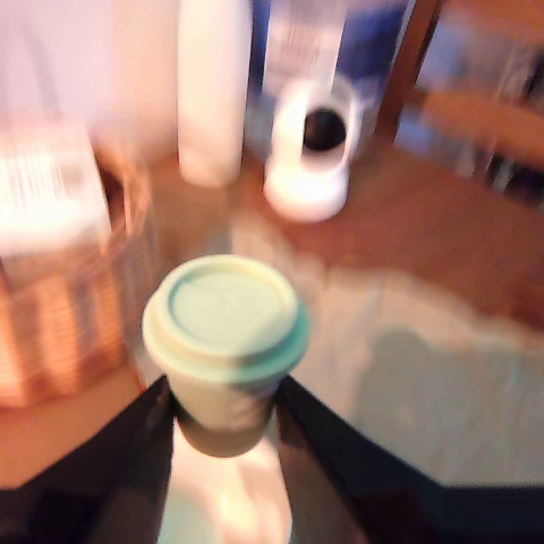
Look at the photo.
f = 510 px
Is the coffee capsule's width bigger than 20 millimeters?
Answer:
yes
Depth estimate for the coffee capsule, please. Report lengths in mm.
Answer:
101
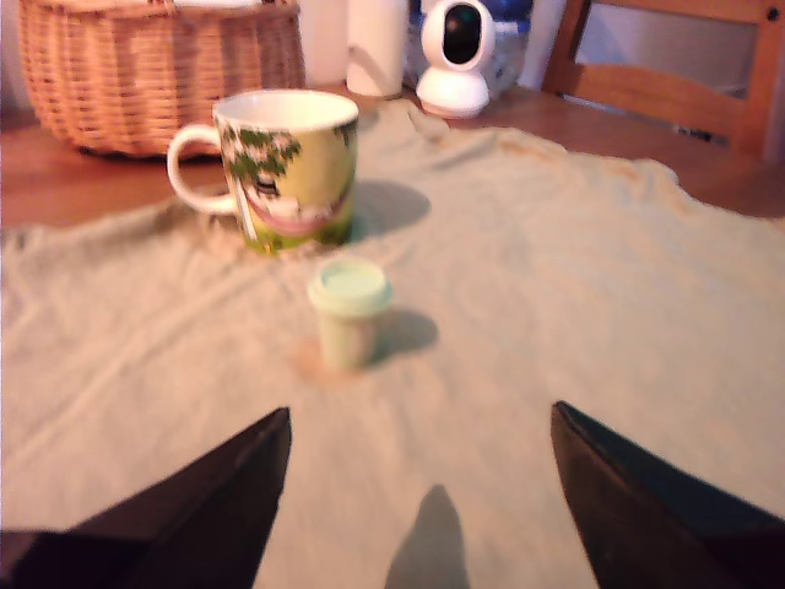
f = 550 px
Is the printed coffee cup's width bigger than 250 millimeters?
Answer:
no
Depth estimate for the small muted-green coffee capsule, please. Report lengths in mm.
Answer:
222
